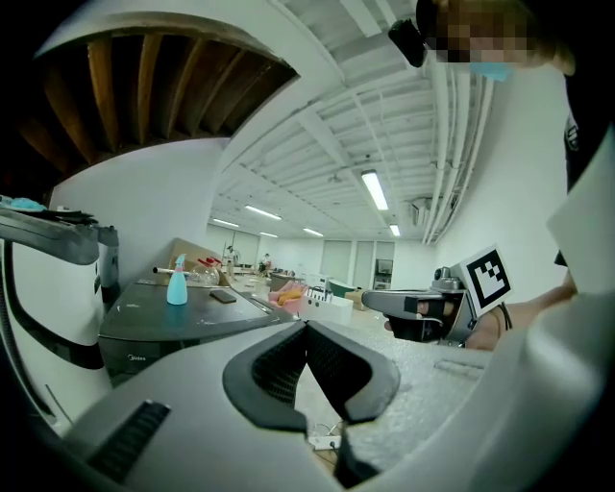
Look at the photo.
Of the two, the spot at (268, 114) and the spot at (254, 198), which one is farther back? The spot at (254, 198)
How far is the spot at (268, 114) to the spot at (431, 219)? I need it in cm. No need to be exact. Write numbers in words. Three hundred fifty centimetres
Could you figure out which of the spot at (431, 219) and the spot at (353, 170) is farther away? The spot at (431, 219)
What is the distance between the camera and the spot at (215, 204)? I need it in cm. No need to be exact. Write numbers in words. Four hundred sixty-three centimetres
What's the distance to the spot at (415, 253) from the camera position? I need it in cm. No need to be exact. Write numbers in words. Four hundred fifty-three centimetres
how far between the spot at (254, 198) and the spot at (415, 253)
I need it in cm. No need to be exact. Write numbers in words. Five hundred eighty-four centimetres
